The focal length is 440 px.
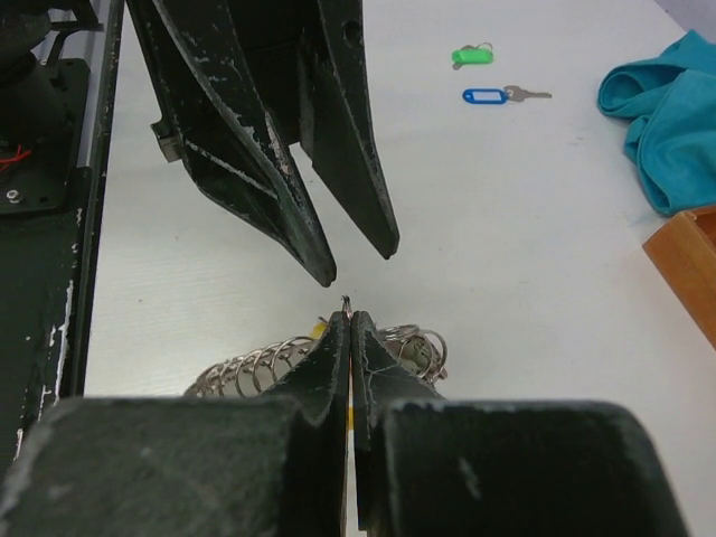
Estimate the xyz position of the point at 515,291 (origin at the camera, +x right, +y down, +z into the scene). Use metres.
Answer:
(0.123, 0.017, 0.342)

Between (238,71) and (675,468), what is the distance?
1.123 ft

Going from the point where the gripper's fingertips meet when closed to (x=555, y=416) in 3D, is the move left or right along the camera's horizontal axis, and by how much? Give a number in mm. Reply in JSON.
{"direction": "right", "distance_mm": 17}

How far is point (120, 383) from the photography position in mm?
286

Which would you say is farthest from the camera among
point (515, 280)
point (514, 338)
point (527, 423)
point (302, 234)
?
point (515, 280)

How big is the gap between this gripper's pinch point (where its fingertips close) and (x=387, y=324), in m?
0.173

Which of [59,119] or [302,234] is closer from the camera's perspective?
[302,234]

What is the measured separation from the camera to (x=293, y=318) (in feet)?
1.041

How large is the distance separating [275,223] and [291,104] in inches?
2.13

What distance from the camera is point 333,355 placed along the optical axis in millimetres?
101

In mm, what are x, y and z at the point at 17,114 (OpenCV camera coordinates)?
(-273, -125, 347)

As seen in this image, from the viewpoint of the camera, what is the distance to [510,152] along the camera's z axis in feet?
1.385

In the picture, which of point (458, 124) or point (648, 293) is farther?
point (458, 124)

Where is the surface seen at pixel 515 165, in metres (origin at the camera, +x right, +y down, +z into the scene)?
(0.150, -0.100, 0.414)

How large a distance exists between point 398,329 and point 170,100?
0.702 feet

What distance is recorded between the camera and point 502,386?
302 mm

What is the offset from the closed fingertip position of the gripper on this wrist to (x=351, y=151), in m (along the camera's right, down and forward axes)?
(0.000, -0.061, 0.012)

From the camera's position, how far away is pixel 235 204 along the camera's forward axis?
179 mm

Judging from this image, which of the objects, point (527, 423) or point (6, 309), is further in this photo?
point (6, 309)

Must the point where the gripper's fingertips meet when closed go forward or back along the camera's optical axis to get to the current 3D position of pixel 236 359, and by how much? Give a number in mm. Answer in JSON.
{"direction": "forward", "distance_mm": 145}

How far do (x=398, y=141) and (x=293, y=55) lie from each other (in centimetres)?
26.1

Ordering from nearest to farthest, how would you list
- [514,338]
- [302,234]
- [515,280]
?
1. [302,234]
2. [514,338]
3. [515,280]

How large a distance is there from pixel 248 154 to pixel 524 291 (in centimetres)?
25.8

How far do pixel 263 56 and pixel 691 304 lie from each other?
362 mm

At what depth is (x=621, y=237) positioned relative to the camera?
0.378 m

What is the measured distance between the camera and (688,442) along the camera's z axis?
29.0 centimetres

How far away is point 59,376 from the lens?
0.929ft
